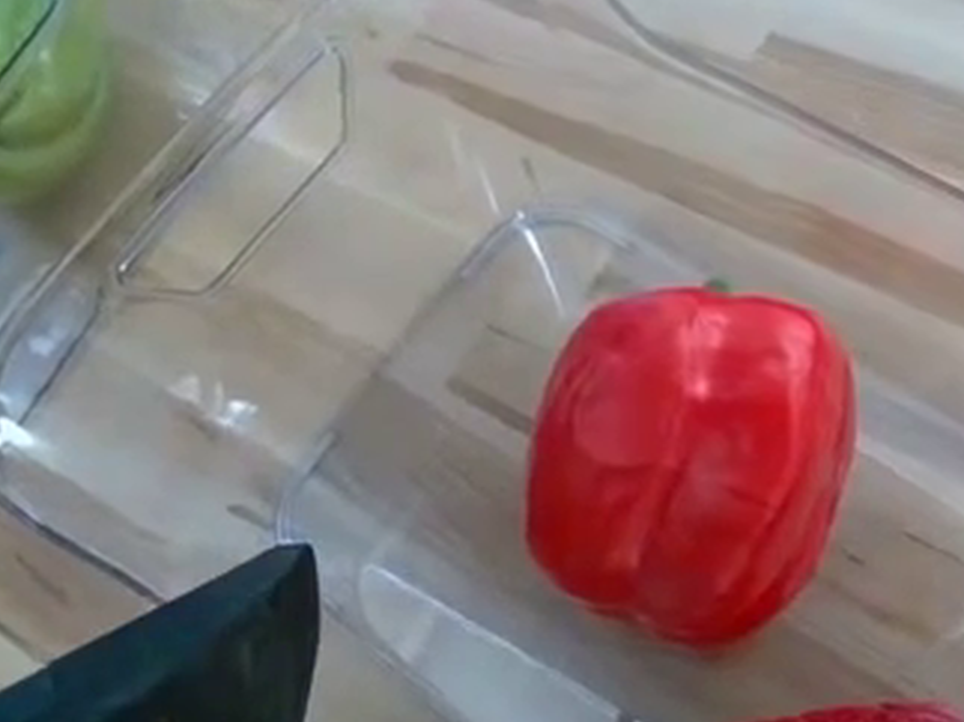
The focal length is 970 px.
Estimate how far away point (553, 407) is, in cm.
22.0
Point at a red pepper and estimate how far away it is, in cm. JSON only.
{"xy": [696, 422], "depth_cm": 20.8}
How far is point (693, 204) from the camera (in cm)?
31.0
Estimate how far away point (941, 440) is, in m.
0.273
